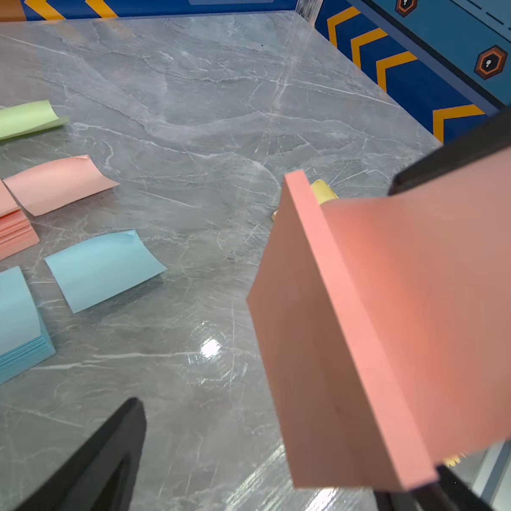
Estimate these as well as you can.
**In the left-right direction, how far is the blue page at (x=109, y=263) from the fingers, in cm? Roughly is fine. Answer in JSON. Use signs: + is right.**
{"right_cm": -13}

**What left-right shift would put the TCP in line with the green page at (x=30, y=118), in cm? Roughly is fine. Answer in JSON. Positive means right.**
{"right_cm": -24}

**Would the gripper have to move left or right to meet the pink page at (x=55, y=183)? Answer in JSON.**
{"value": "left"}

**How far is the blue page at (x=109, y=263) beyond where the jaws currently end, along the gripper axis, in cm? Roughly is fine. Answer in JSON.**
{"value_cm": 16}

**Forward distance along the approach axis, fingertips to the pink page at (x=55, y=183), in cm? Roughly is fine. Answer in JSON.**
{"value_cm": 22}

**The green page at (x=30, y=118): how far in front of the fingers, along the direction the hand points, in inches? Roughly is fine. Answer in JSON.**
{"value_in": 11}

